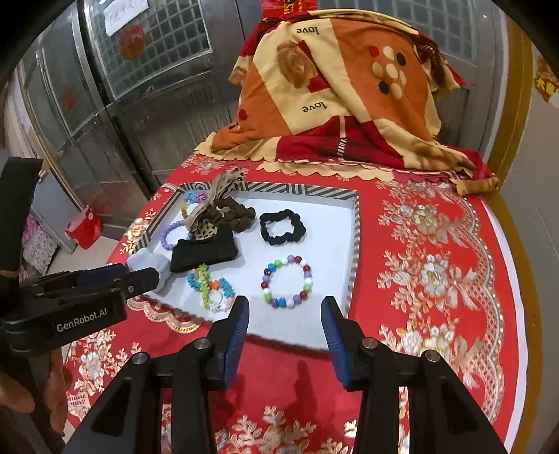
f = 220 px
(1) Quick one: the surface at (256, 419) nearer the lens than the surface at (411, 135)?
Solution: Yes
(2) Need to know how much deeper the surface at (282, 126) is than the surface at (454, 306).
Solution: About 247 millimetres
(3) quick check: the surface at (392, 124) or the surface at (282, 317) closer to cam?
Solution: The surface at (282, 317)
(4) Range to the surface at (261, 244)?
Solution: About 308 millimetres
